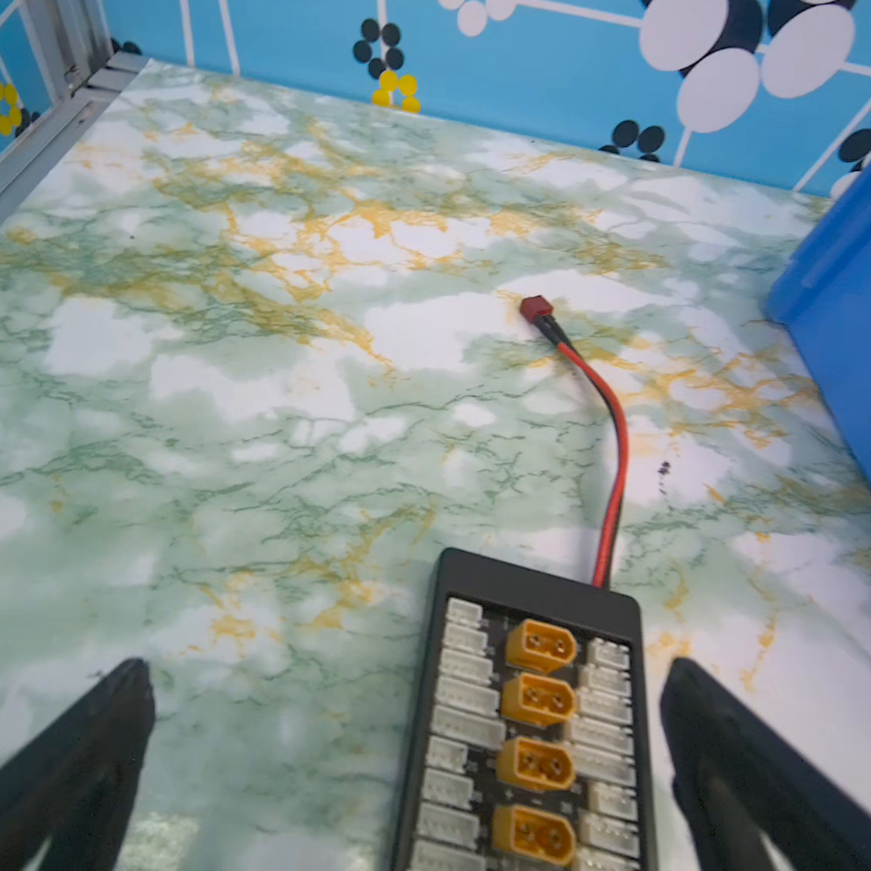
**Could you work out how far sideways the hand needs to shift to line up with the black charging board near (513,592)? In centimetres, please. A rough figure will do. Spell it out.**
Right: four centimetres

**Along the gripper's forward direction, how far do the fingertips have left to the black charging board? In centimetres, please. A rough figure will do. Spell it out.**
Six centimetres

